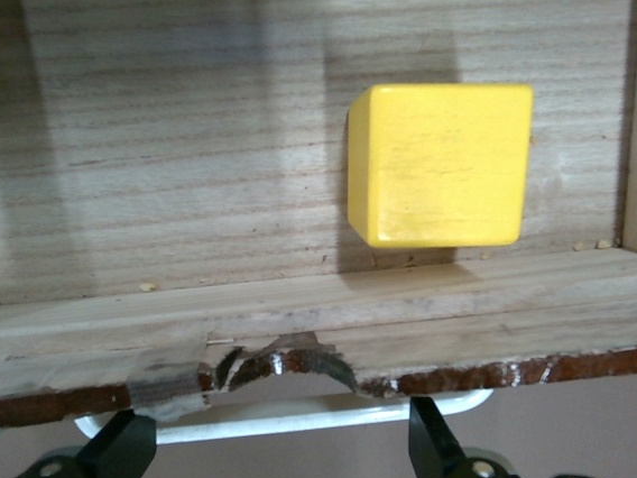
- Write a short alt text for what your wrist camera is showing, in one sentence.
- A yellow block in an open wooden drawer, seen from above.
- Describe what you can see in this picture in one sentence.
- A yellow block sits inside an open wooden drawer with a worn, chipped front edge and a pale handle, and two dark gripper fingers show at the bottom of the view.
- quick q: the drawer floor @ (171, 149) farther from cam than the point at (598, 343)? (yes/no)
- Yes
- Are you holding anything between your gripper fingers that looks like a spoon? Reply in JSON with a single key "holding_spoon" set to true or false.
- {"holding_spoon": false}
